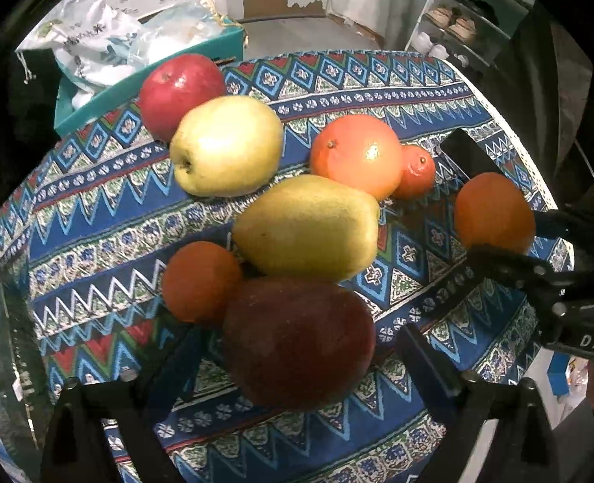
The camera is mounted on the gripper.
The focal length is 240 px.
Quick one: the dark red fruit at [297, 340] or the small orange at [200, 281], which is farther out from the camera? Answer in a sentence.
When the small orange at [200, 281] and the dark red fruit at [297, 340] are compared by camera distance, the farther is the small orange.

Need to know the nearer one: the tangerine at [417, 171] or the patterned tablecloth at [380, 88]. Answer in a sentence.
Measured from the camera, the closer of the tangerine at [417, 171] and the patterned tablecloth at [380, 88] is the tangerine.

Does the red apple at [179, 92] fall at a range of less than 10 centimetres from the camera?
no

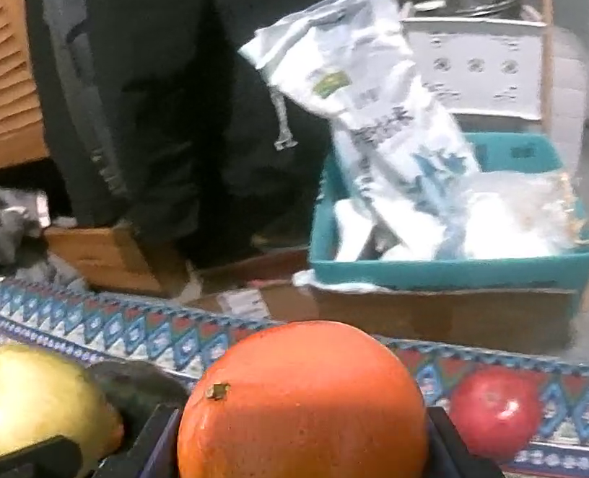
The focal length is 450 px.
Quick one: the spot at pixel [411, 321] or the pear at [22, 406], which is farther out from the camera? Answer in a sentence.
When the pear at [22, 406] and the spot at pixel [411, 321] are compared by camera distance, the farther is the spot at pixel [411, 321].

Need to know the nearer one: the dark coat at [174, 17] or the red apple at [499, 417]. Answer in a sentence.
Measured from the camera, the closer of the dark coat at [174, 17] and the red apple at [499, 417] is the red apple.

Does the spot at pixel [396, 32] fall at a range of less than 38 centimetres from the camera?
no

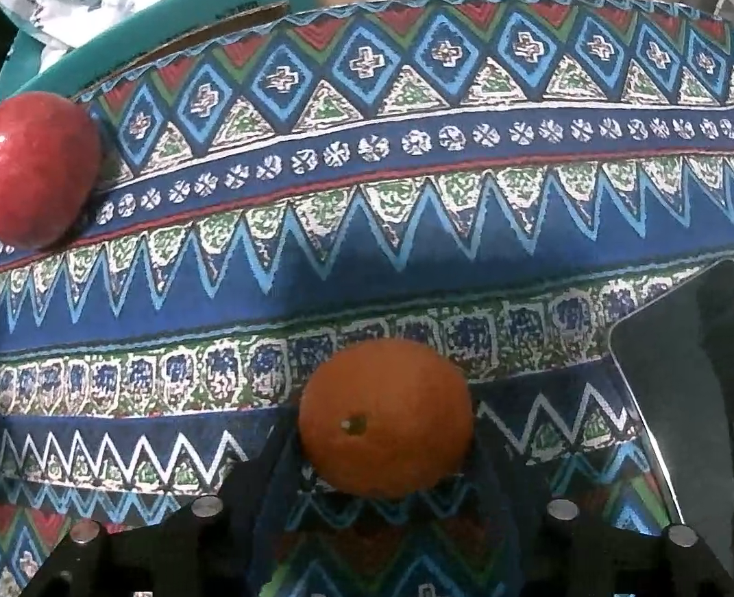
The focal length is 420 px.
Quick one: the patterned blue cloth-covered worktop at [536, 208] or the small round orange fruit at [386, 418], which is farther out from the camera? Answer in a sentence.
When the small round orange fruit at [386, 418] and the patterned blue cloth-covered worktop at [536, 208] are compared by camera distance, the farther is the patterned blue cloth-covered worktop.

Need to know the nearer one: the spot at pixel [419, 241] or the spot at pixel [449, 546]. Answer in a sentence.
Measured from the camera, the closer of the spot at pixel [419, 241] and the spot at pixel [449, 546] is the spot at pixel [449, 546].

Does the spot at pixel [563, 300] fall at a range of less than 6 centimetres from the camera?
no

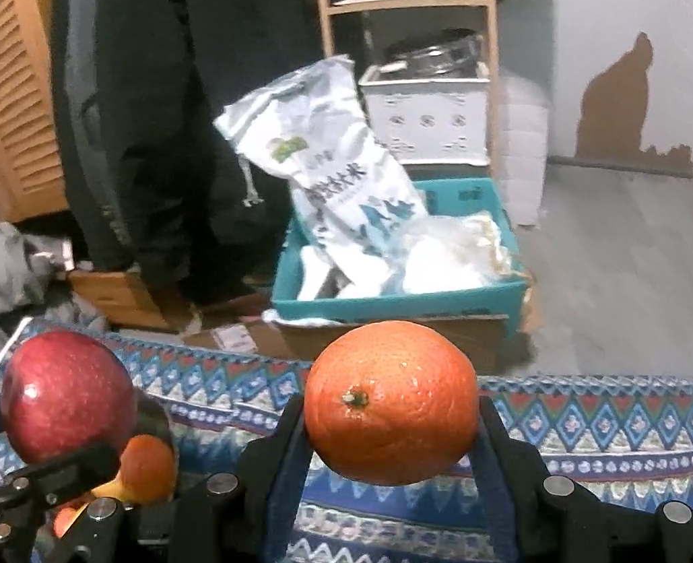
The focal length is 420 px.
Quick one: the apple at [67, 396] or the dark hanging coat at [165, 89], which is farther out from the camera? Answer in a sentence.
When the dark hanging coat at [165, 89] and the apple at [67, 396] are compared by camera distance, the farther is the dark hanging coat.

Need to know the nearer one: the spot at pixel [531, 471] or the spot at pixel [401, 72]. Answer in a sentence.
Measured from the camera, the closer of the spot at pixel [531, 471] and the spot at pixel [401, 72] is the spot at pixel [531, 471].

Does the spot at pixel [250, 172] fall at a range of less than 99 centimetres from the camera?
yes

